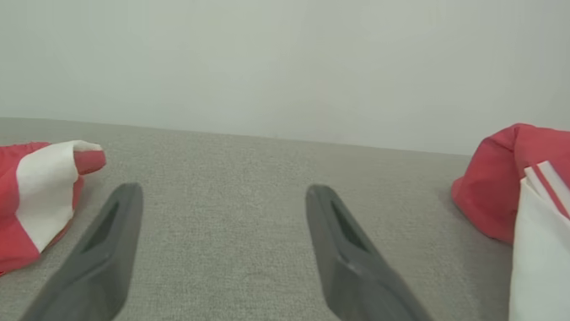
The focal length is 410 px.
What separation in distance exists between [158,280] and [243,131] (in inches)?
17.38

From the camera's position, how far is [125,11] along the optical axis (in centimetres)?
55.7

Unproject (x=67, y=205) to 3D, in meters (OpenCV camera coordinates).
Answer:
(-0.144, 0.029, 0.249)

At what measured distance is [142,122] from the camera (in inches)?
24.56

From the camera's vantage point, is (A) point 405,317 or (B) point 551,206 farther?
(B) point 551,206

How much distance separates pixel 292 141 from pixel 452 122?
0.37 metres

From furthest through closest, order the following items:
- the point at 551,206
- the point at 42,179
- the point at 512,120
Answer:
the point at 512,120 → the point at 551,206 → the point at 42,179

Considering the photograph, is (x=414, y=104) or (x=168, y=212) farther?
(x=414, y=104)

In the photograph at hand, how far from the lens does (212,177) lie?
35.9 centimetres

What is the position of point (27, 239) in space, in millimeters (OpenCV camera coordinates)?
(-154, 47, 219)

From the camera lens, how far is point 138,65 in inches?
23.21

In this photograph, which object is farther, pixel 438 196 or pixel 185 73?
pixel 185 73

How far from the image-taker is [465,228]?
363 mm

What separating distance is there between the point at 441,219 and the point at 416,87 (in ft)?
1.21

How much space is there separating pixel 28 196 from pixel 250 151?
0.24m

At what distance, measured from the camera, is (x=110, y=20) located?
0.56 m

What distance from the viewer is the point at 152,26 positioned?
573 millimetres

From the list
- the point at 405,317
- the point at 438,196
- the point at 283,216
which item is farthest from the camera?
the point at 438,196

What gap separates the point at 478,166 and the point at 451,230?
59mm

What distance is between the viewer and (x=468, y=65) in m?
0.69

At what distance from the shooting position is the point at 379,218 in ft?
1.15

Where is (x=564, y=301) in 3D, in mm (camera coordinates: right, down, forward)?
(151, 77, 242)

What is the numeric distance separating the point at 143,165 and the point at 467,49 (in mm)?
545
